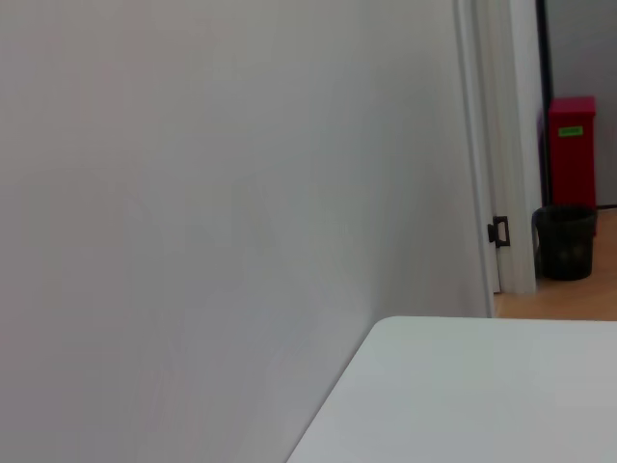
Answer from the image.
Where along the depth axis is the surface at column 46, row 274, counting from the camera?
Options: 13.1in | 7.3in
13.1in
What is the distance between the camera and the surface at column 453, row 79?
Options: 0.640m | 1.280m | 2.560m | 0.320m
1.280m
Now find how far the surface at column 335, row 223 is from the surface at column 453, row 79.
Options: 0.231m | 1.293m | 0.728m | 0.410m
0.728m
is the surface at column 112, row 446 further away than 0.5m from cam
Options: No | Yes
No
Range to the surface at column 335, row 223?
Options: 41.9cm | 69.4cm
69.4cm
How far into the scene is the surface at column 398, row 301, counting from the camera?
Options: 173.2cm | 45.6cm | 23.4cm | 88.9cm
88.9cm
